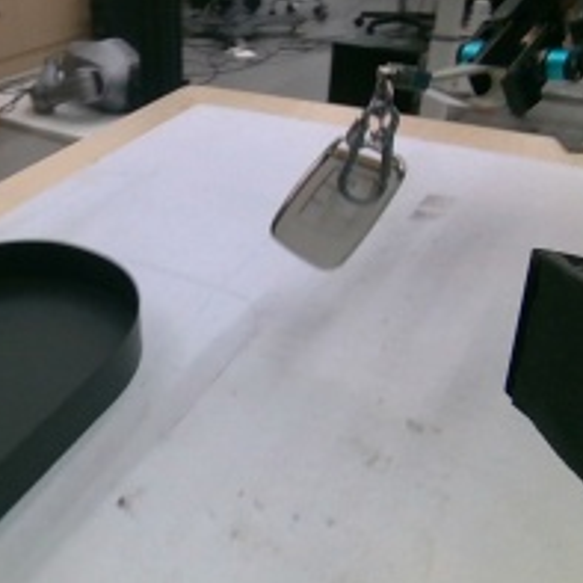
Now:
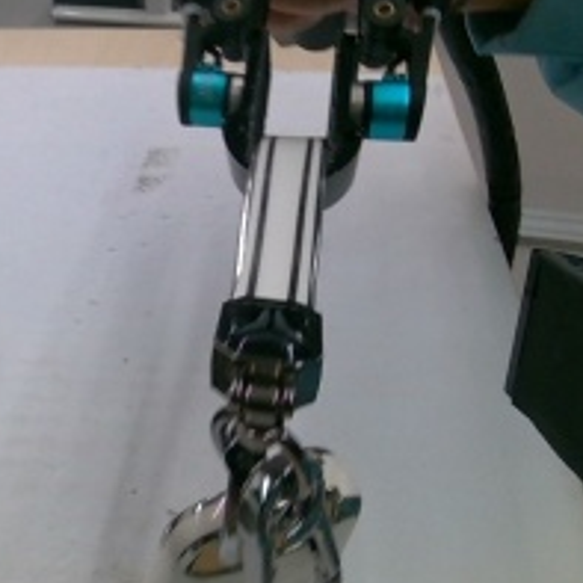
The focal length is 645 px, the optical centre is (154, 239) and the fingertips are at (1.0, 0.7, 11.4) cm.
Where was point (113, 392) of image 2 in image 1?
[372, 336]
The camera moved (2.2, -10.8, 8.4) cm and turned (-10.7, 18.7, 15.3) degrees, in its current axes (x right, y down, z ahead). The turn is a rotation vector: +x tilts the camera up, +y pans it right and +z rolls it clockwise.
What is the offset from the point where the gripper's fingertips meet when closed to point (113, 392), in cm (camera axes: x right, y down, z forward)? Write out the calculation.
Match in image 1: (372, 336)
Lens distortion: small
Without the rotation = (372, 336) rotated by (10.7, -18.7, -15.3) degrees = (156, 183)
Parallax in y = 183 - 392 = -209 px
Pixels from centre = 183 - 239 = -56 px
Depth = (focal length * move down - pixels from centre * move ahead) / parallax = (645 * (-10.8) - (-56) * 8.4) / (-209) = (-6966 - (-470.4)) / (-209) = -6495.6 / (-209) = 31.1 cm
Right of the camera = (x - centre x) * depth / focal length = (113 - 154) * 31.1 / 645 = -2.0 cm
Down from the camera = (y - centre y) * depth / focal length = (392 - 239) * 31.1 / 645 = 7.4 cm
From the fingertips = (right, down, depth) - fingertips = (-2.0, 7.4, 31.1) - (1.0, 0.7, 11.4) = (-3.0, 6.7, 19.7) cm
Would the fingertips close on that exact spot? no
